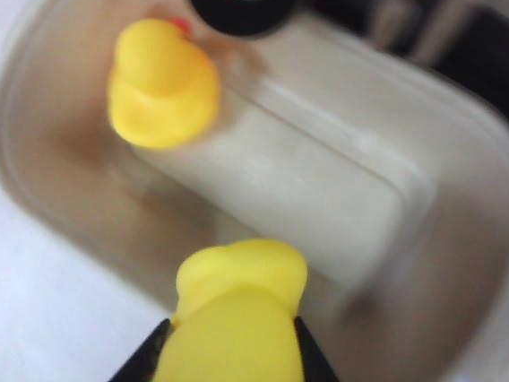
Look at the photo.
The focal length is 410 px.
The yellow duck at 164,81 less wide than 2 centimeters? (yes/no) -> No
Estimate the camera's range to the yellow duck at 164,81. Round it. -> Approx. 6 inches
